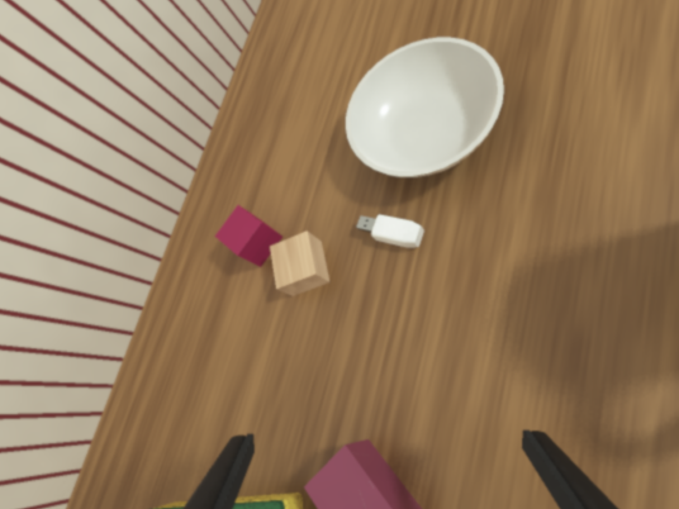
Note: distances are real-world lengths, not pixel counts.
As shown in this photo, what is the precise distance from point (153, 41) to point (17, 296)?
394 millimetres

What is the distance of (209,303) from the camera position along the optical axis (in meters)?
0.294

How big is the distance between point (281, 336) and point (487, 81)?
198 mm

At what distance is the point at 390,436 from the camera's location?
8.34 inches

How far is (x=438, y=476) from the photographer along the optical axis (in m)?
0.196

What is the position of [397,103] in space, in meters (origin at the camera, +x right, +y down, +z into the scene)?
(0.039, -0.101, 0.272)

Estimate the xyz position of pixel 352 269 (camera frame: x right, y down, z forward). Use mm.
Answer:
(9, 9, 254)

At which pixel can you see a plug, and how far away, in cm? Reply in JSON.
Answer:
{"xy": [392, 231], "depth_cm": 23.8}

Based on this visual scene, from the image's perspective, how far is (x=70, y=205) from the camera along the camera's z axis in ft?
1.807

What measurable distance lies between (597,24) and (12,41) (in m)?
0.575

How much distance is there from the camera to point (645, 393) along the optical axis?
0.171m

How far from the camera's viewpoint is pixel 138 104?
61.2cm

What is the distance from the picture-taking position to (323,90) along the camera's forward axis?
0.313 m

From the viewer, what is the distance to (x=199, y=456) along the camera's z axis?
25.7 centimetres

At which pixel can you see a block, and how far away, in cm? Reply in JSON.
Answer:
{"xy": [369, 508], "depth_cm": 17.7}

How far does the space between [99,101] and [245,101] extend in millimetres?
331

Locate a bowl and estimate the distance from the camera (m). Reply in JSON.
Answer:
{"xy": [425, 106], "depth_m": 0.265}

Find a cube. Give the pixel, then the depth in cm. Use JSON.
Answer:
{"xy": [248, 236], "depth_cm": 26.3}
